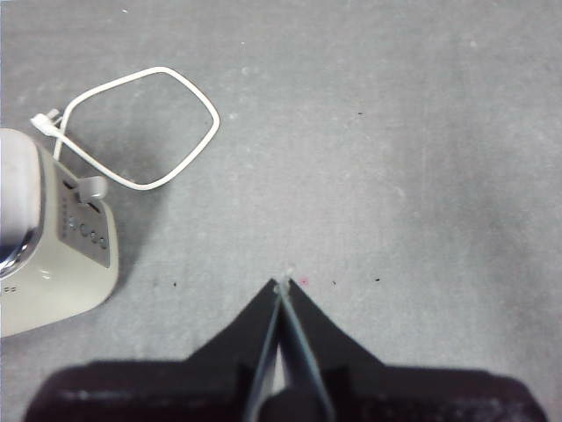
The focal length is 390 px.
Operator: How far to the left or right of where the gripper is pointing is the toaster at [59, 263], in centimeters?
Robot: Centering the tool tip on the toaster at [59, 263] calls for a sideways translation of 21 centimeters left.
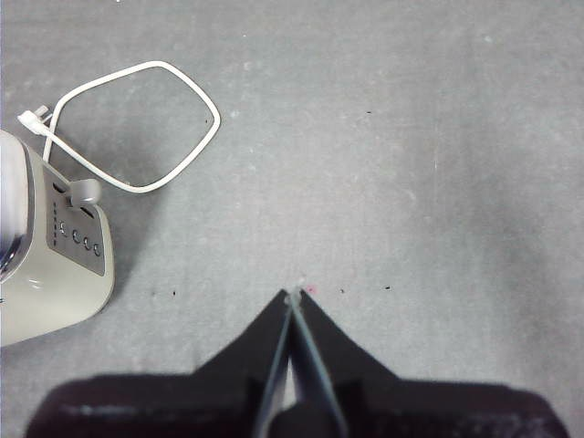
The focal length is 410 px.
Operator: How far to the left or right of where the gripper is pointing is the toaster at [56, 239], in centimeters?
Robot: Centering the tool tip on the toaster at [56, 239] calls for a sideways translation of 21 centimeters left.
